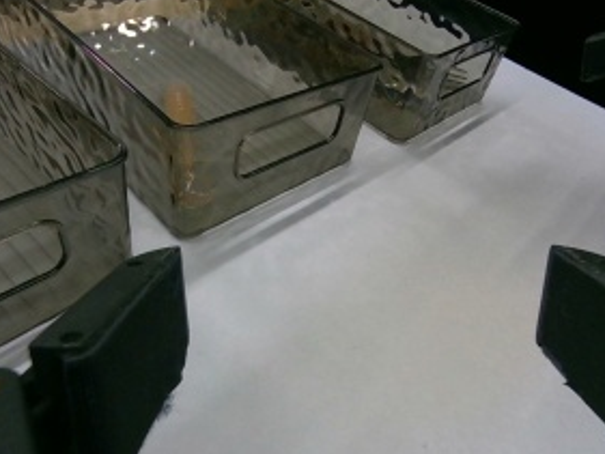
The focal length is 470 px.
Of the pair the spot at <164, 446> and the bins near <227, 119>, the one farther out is the bins near <227, 119>.
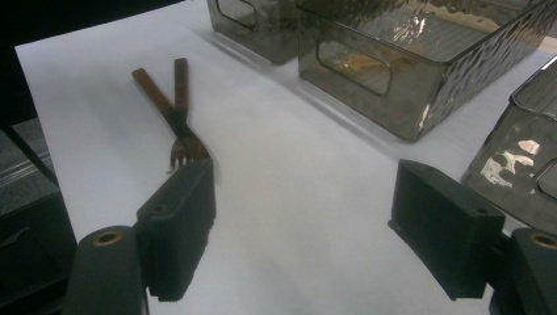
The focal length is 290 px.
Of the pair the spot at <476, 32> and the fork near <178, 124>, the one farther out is the spot at <476, 32>.
